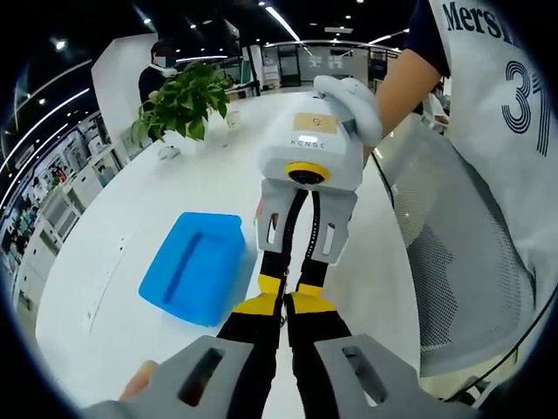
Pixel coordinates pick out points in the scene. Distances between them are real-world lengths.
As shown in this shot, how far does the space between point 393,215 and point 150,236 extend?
0.508 m

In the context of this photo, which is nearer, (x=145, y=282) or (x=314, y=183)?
(x=314, y=183)

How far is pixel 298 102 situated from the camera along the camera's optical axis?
0.104 m

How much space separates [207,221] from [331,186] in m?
0.235

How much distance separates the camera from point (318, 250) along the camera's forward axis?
0.148 meters

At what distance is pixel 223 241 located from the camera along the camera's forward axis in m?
0.302

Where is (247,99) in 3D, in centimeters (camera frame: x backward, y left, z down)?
(-142.2, 31.1, -99.1)

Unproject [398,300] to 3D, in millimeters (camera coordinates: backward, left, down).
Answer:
(-192, -159, 124)

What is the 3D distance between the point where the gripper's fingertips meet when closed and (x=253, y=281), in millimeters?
145

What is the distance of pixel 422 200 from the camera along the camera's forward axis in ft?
0.907

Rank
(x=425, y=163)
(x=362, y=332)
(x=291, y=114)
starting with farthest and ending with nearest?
(x=425, y=163), (x=362, y=332), (x=291, y=114)

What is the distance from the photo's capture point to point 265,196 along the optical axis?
16.1 centimetres

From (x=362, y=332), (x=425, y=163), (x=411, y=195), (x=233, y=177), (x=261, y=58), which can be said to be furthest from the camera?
(x=261, y=58)

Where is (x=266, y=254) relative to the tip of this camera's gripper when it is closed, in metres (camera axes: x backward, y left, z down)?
(-0.041, 0.017, -0.020)

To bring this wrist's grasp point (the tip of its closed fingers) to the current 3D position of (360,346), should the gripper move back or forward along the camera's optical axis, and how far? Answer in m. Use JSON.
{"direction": "back", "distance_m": 0.068}

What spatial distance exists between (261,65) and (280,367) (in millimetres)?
6680

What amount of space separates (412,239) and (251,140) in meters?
0.590

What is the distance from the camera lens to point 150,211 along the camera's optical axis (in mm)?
398

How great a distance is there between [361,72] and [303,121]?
6.441 metres

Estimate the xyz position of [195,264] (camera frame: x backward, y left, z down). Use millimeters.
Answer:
(-272, 143, 89)

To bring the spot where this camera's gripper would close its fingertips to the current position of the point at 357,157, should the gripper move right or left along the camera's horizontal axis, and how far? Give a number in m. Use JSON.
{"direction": "right", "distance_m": 0.044}

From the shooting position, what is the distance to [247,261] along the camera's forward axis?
27.3 centimetres

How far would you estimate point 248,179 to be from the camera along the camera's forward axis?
1.435 ft

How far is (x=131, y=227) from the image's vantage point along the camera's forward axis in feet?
1.187

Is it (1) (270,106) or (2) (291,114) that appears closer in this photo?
(2) (291,114)

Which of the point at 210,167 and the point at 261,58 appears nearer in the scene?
the point at 210,167

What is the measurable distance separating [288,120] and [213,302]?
0.211m
